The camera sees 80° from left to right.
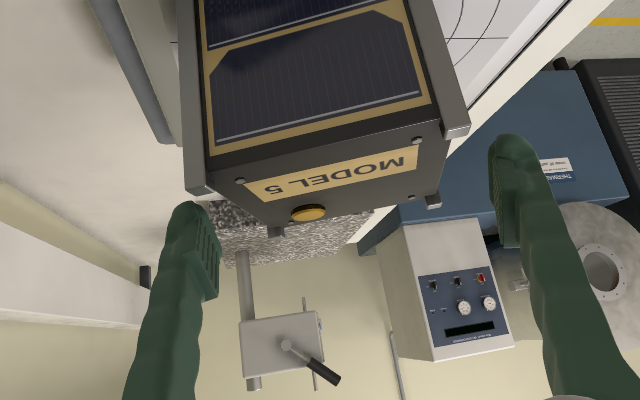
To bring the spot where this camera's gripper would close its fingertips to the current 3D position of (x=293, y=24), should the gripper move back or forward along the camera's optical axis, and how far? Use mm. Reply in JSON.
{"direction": "back", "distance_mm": 27}

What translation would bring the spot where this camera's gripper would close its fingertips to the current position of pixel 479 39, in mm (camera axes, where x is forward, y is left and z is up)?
(84, -97, 108)

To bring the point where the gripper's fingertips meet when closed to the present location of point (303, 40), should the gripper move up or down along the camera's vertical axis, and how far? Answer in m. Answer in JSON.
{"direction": "up", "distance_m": 0.060}

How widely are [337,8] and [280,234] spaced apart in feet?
0.40

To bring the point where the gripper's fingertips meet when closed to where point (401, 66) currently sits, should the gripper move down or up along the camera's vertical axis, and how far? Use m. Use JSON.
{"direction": "up", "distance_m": 0.047}

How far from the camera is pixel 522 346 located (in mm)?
2225

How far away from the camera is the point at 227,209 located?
2.382 feet

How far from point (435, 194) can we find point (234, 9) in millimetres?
134

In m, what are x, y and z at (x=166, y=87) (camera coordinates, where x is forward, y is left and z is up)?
(0.257, 0.102, 0.075)

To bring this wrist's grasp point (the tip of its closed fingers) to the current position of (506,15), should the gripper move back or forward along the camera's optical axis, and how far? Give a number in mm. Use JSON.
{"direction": "forward", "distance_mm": 66}

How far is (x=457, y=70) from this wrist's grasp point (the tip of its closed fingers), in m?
0.18

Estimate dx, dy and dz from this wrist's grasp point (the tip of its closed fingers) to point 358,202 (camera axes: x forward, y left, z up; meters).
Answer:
(0.026, -0.009, -0.001)

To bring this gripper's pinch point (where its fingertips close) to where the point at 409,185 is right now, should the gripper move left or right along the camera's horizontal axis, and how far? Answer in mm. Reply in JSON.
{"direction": "right", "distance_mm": 33}

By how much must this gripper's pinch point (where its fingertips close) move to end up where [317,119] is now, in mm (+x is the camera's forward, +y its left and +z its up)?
(-41, 12, 28)

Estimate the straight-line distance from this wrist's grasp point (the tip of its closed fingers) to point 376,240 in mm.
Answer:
1688

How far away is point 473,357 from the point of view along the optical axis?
85.03 inches

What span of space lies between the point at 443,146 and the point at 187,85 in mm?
102

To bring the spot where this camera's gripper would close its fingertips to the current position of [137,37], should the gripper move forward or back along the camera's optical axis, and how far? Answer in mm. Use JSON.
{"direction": "forward", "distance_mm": 37}

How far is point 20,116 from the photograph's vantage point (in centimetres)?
40.6

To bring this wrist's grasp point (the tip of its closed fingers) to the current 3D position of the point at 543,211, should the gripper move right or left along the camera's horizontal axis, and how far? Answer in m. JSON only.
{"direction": "right", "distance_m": 0.056}
